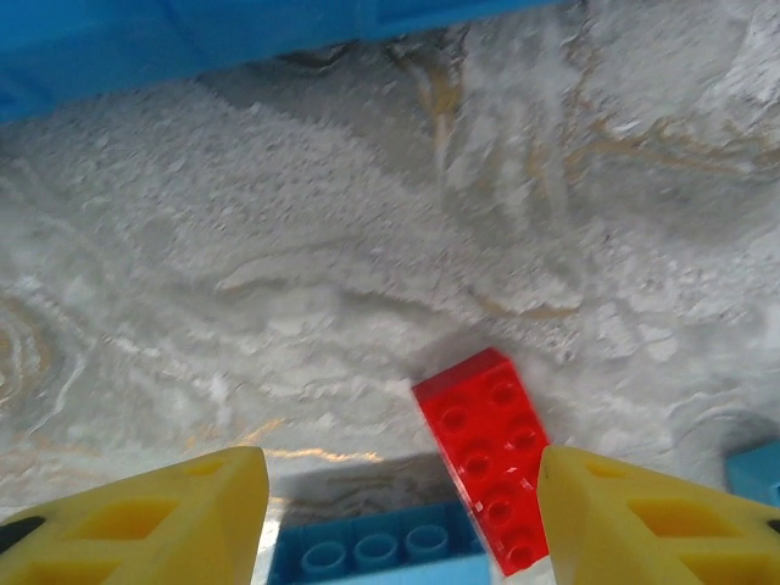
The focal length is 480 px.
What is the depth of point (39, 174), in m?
0.14
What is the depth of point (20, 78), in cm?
10.5
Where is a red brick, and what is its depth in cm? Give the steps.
Position in the image: (488, 457)
Edges: (457, 365), (547, 555)
Size in pixels = √((547 − 457)² + (555 − 365)²) = 210 px
Physical size ≈ 6.5 cm
Distance = focal length × physical size / size in pixels = 480 × 6.5 / 210 = 14.9 cm
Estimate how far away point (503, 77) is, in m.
0.15
